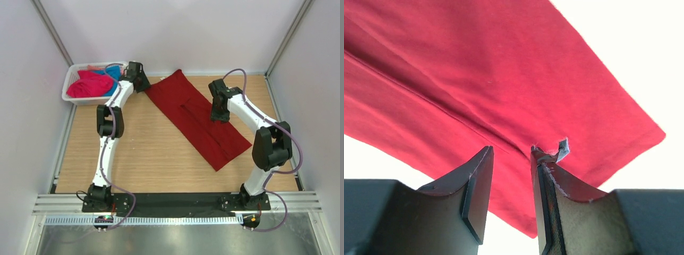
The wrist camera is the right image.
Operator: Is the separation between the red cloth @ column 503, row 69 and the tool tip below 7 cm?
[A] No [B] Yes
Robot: [A]
